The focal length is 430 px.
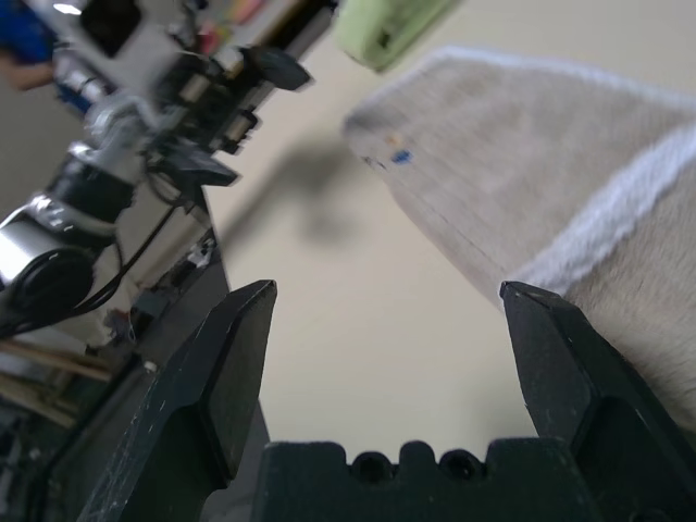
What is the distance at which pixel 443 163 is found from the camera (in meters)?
0.285

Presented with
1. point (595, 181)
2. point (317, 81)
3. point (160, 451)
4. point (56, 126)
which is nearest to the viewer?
point (160, 451)

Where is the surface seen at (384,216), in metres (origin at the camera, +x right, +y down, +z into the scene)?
(0.028, -0.032, 0.300)

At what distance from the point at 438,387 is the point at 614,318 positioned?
3.18 inches

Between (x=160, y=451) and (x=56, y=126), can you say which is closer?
(x=160, y=451)

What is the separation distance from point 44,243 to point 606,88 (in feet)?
1.323

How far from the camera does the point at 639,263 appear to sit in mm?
166

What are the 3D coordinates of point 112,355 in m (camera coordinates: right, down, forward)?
(-1.385, 0.552, 2.538)

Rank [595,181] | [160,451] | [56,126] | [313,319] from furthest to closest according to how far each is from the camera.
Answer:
[56,126], [313,319], [595,181], [160,451]

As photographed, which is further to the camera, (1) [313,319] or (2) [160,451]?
(1) [313,319]

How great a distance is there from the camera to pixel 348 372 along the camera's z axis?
24.7cm

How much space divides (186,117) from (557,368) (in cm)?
30.6

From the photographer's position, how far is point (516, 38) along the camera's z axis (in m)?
0.312

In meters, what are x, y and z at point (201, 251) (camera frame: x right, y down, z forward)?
(-0.805, -0.061, 2.417)

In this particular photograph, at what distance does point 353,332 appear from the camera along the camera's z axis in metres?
0.262

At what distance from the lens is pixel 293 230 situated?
37.9 cm

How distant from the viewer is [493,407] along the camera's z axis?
0.181 meters

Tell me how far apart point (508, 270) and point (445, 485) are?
0.538 feet

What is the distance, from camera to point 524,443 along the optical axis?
67mm

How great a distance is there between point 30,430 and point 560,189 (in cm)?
282.4

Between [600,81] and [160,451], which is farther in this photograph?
[600,81]

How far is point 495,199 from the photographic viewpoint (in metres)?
0.237

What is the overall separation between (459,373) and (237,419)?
131 mm
